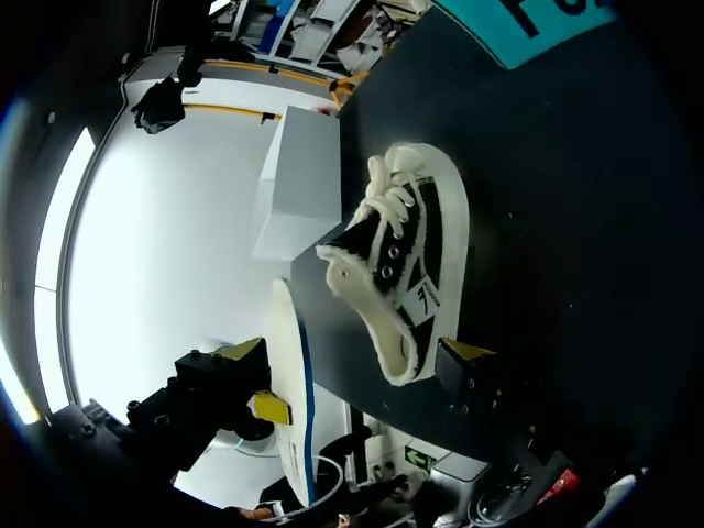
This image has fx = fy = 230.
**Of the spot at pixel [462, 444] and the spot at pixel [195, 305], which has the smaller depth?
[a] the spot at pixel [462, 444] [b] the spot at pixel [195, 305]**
a

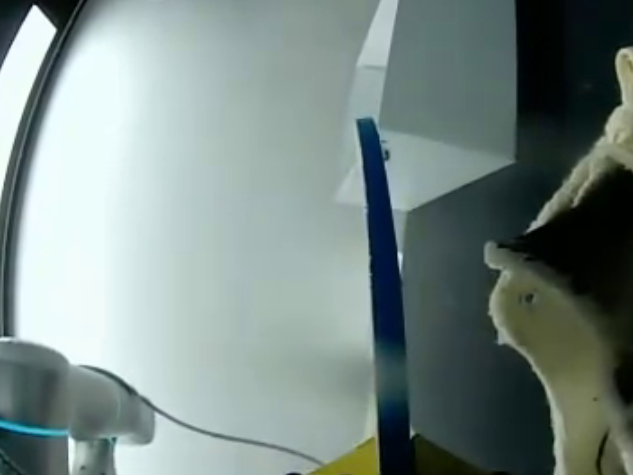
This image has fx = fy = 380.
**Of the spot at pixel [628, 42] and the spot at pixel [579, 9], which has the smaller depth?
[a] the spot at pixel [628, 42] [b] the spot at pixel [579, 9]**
a

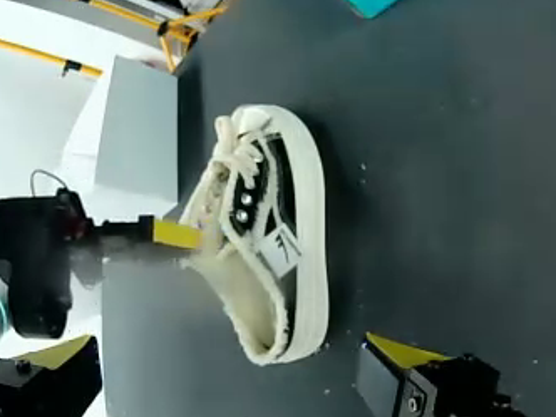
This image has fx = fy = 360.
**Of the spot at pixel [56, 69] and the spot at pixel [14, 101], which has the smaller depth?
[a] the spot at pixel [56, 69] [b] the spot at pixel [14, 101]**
b

